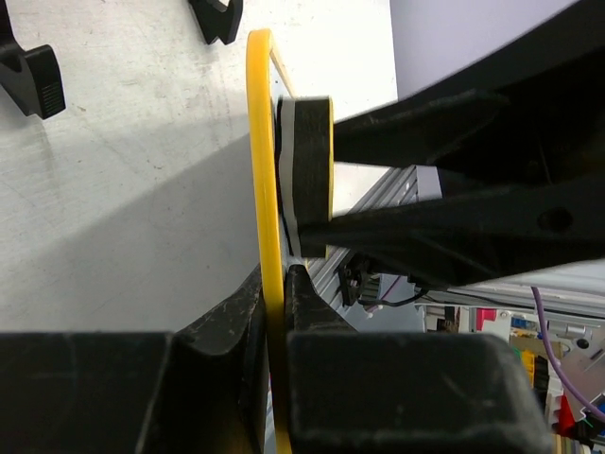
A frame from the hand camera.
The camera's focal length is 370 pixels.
The 3D distance between the spot at pixel column 123, row 161 and the spot at pixel column 133, row 76 comes to 53 millimetres.
Along the camera's viewing axis, the spot at pixel column 567, row 28 is 115 millimetres out.
Between the spot at pixel column 135, row 211 and the spot at pixel column 58, row 340, the one more in the foreground is the spot at pixel column 58, row 340.
From the look of it, the spot at pixel column 123, row 161 is 226 millimetres from the camera.
Compared with the spot at pixel column 274, row 80, the spot at pixel column 133, row 161 is farther from the lens by 127 millimetres.
The picture puts the spot at pixel column 133, row 76 at a depth of 228 millimetres.
Going straight from the spot at pixel column 58, row 340 to the spot at pixel column 133, row 161 covers 220 millimetres.
